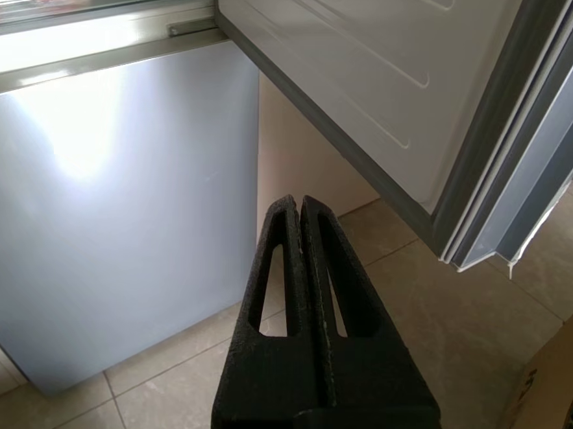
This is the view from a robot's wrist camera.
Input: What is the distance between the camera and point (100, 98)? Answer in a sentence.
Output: From the viewpoint of this photo, point (100, 98) is 64.4 cm away.
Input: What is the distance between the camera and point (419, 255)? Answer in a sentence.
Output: From the viewpoint of this photo, point (419, 255) is 145.5 cm away.
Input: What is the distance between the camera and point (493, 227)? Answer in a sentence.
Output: From the viewpoint of this photo, point (493, 227) is 35.4 cm away.
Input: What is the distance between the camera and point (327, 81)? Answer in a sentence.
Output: From the viewpoint of this photo, point (327, 81) is 46.7 cm away.
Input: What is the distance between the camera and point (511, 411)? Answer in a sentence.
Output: From the viewpoint of this photo, point (511, 411) is 102.8 cm away.
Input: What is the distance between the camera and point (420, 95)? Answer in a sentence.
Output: From the viewpoint of this photo, point (420, 95) is 34.4 cm away.
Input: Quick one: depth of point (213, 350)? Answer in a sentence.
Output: Point (213, 350) appears at a camera distance of 116.1 cm.
